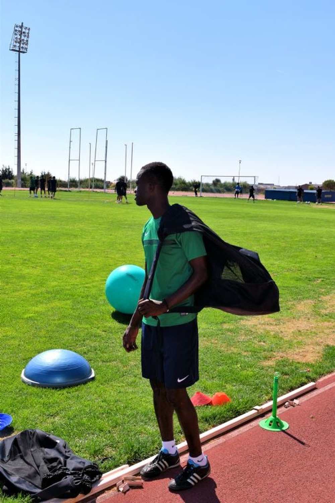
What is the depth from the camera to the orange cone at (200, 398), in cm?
520.7
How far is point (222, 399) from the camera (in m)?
5.23
